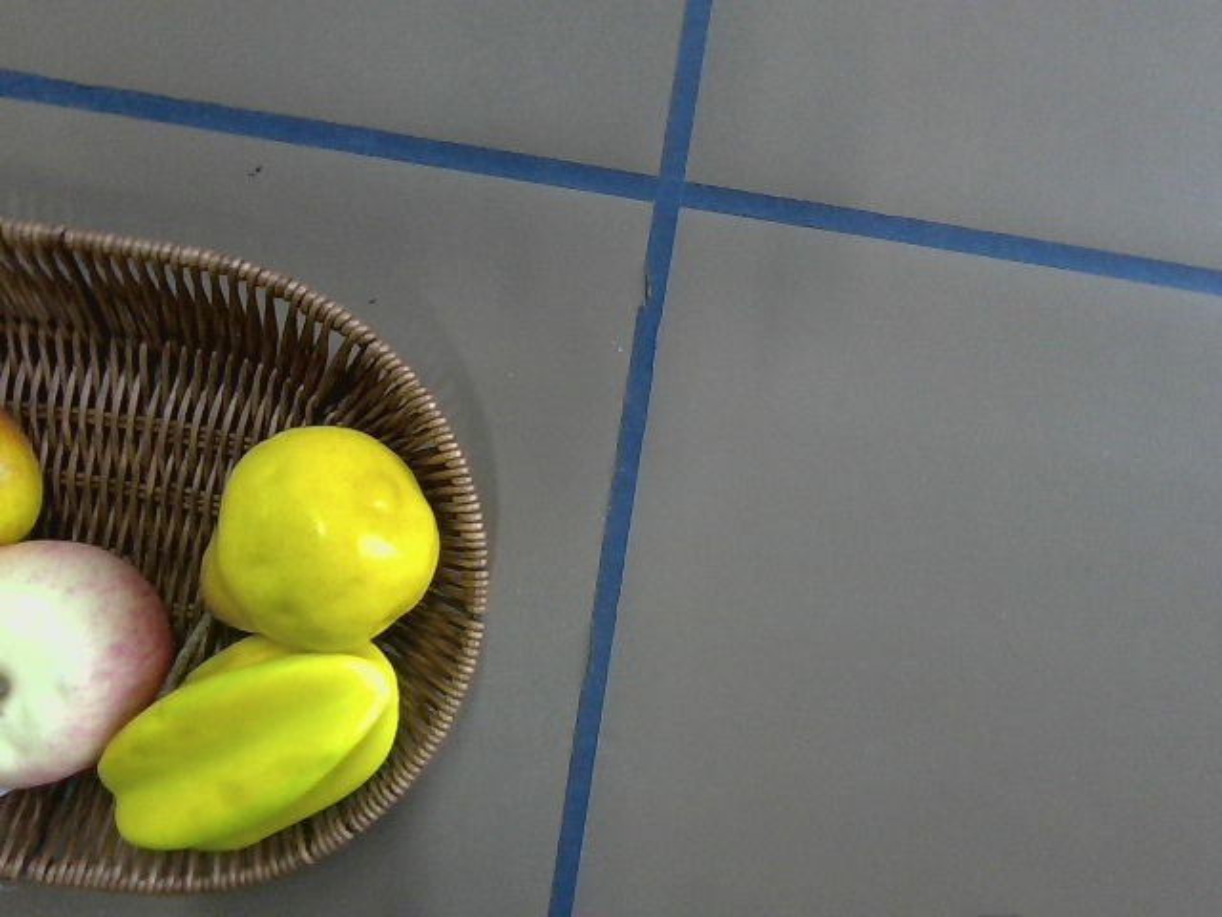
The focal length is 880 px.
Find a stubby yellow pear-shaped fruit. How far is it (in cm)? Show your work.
Location: (325, 545)
Edge pixels: (220, 508), (434, 571)
Size in the image = √((434 - 220)² + (571 - 508)²) = 223 px
Real size ≈ 7.2 cm
Distance = focal length × real size / size in the image = 880 × 7.2 / 223 = 28.4 cm
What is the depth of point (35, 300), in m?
0.316
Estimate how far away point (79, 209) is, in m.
0.332
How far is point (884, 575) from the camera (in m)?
0.370
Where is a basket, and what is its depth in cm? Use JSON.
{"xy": [155, 358], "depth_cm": 33.2}
